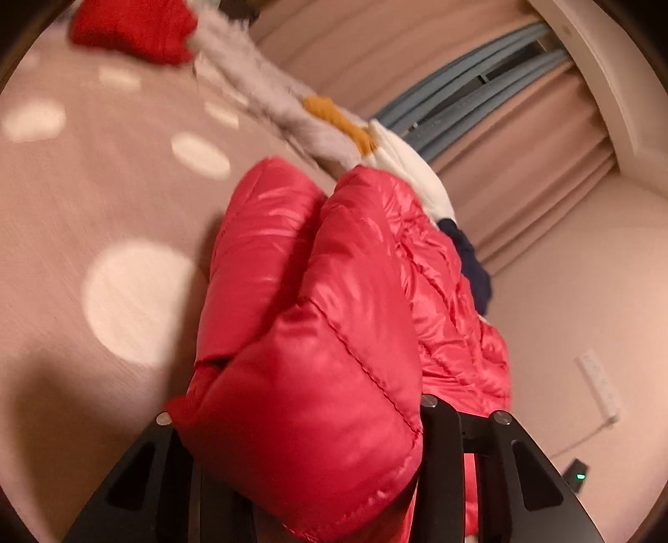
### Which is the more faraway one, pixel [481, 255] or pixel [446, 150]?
Pixel [481, 255].

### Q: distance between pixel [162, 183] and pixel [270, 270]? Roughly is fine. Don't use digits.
Thirteen centimetres.

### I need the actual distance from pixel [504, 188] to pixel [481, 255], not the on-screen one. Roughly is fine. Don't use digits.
Forty-seven centimetres.

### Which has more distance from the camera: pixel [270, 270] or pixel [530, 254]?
Pixel [530, 254].

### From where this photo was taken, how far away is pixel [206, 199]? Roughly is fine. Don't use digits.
Eighteen centimetres.

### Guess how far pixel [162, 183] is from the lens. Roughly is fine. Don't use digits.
Fifteen centimetres.

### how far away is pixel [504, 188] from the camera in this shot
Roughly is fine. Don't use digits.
One hundred twenty-two centimetres.

